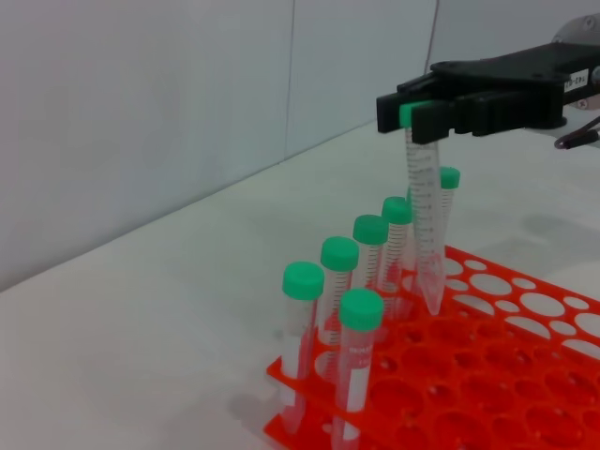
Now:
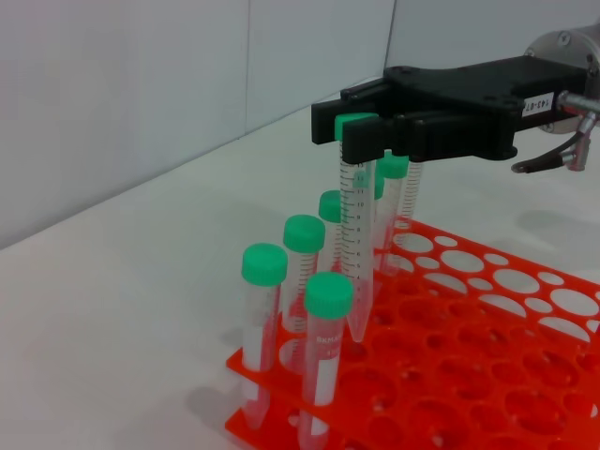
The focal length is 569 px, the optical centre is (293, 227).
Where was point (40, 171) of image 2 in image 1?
[99, 192]
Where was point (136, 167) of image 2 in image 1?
[183, 189]
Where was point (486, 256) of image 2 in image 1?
[513, 280]
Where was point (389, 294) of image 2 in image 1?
[419, 313]
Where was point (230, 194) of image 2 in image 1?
[269, 216]
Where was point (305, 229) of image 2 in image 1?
[340, 249]
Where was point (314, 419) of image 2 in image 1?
[346, 424]
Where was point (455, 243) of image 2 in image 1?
[484, 267]
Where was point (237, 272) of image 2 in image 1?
[275, 289]
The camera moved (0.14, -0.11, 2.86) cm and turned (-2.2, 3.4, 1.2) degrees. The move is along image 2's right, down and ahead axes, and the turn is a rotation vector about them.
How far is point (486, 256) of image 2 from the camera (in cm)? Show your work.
In image 1: (513, 280)
Lens distortion: small
Corrected for the turn = (513, 280) rotated by (2.2, -3.4, -1.2) degrees = (475, 253)
Shift in x = 475 − 486 = -11 px
Pixels from centre = 475 − 293 = 182 px
Depth = (focal length × move right − pixels from centre × move ahead) / shift = (569 × 0.14 − 182 × 2.86) / (-11) = (79.66 − 520.52) / (-11) = -440.86 / (-11) = 40.1 cm
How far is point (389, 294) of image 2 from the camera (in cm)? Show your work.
In image 1: (419, 313)
Lens distortion: small
Corrected for the turn = (419, 313) rotated by (2.2, -3.4, -1.2) degrees = (385, 288)
Shift in y = 288 − 294 = -6 px, too small to triangulate
Estimated depth ≈ 34.8 cm
